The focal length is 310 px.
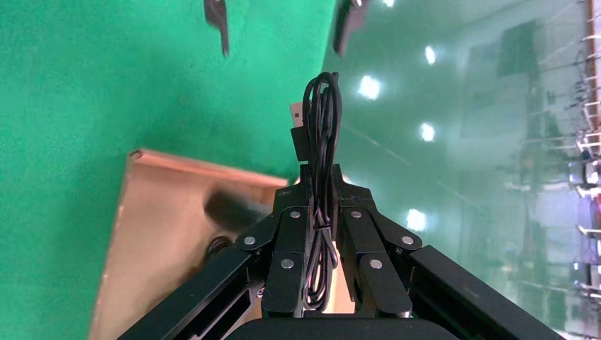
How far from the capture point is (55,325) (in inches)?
10.32

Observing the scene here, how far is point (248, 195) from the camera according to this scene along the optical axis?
1.243 ft

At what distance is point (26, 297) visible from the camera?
0.253 metres

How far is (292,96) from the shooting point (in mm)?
441

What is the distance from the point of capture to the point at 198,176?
34.5cm

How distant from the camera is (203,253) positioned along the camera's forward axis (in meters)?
0.343

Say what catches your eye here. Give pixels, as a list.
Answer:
- thin black lead [320, 106]

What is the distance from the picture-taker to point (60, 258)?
0.268 metres
